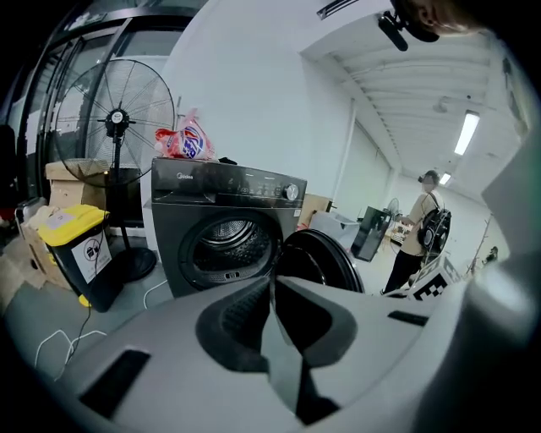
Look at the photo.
<question>At what distance from the camera does pixel (252, 202) appear (m)?</question>
<answer>0.451 metres</answer>
<question>farther from camera: pixel (345, 183) than pixel (293, 165)? (yes/no)</question>
<answer>yes</answer>
<question>How far back from the lens is pixel (319, 134) (m)?</question>
<answer>1.401 metres</answer>
<question>Could you estimate how far pixel (249, 118) is from the camera (m)?</question>
<answer>0.971 metres</answer>
